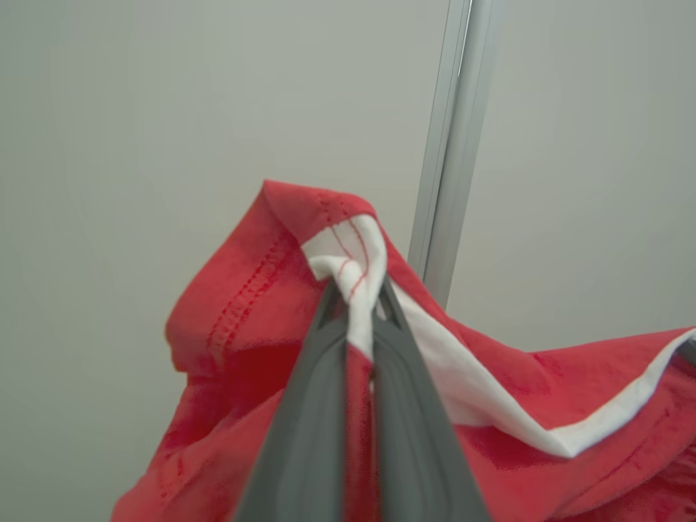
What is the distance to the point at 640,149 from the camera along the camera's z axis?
0.458 meters

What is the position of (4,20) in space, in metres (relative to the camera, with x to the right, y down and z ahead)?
(-0.279, -0.196, 0.281)

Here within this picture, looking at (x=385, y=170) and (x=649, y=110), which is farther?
(x=649, y=110)

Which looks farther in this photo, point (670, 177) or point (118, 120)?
point (670, 177)

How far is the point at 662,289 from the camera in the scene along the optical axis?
54.0cm

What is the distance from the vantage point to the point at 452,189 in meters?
0.412

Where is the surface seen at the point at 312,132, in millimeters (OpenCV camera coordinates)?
(-35, -130, 359)

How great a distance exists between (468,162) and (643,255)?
342mm

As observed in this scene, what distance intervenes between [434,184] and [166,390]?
1.203ft

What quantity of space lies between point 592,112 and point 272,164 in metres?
0.404

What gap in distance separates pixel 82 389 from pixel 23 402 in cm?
5.4

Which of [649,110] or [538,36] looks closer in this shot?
[538,36]

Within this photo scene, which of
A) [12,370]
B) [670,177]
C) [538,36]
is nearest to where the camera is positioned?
[12,370]

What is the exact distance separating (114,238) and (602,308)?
0.635 metres

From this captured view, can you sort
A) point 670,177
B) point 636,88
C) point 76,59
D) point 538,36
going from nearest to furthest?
point 76,59, point 538,36, point 636,88, point 670,177

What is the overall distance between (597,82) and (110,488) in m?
0.741

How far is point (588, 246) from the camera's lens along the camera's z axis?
479 millimetres

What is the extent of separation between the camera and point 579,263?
48.2cm

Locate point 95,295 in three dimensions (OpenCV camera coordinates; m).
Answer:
(-0.237, 0.033, 0.346)

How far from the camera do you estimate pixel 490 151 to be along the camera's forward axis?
0.411 m

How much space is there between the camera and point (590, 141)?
0.437 m

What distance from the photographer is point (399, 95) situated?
1.220ft

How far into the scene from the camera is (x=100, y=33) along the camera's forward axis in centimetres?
29.9
